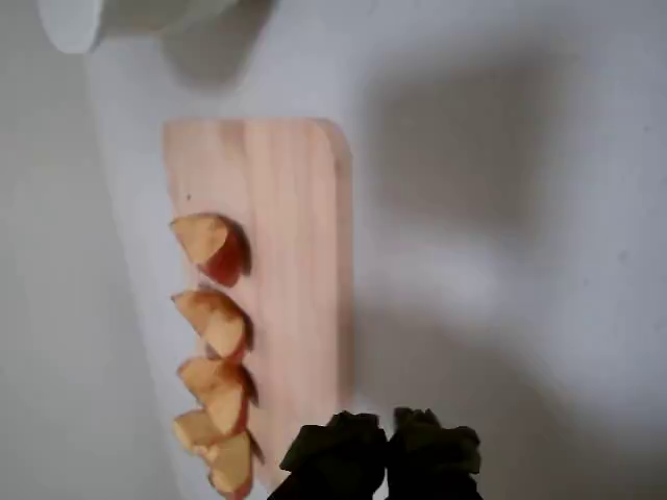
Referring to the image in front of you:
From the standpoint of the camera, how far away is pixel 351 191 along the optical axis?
5.50 inches

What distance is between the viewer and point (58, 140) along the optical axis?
31.9 cm

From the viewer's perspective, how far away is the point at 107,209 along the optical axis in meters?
0.36

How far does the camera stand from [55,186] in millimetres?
328

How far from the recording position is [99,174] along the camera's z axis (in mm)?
347

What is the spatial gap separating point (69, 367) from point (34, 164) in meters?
0.21

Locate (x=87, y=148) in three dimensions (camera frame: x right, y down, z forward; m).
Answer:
(-0.200, -0.115, 0.334)

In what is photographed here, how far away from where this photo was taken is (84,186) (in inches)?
13.48

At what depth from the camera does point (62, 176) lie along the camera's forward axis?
0.33m

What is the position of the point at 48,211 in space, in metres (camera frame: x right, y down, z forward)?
(-0.234, -0.056, 0.331)

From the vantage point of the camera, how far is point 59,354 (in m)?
0.38

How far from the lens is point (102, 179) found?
349 mm

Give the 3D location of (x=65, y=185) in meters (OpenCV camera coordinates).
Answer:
(-0.219, -0.080, 0.332)
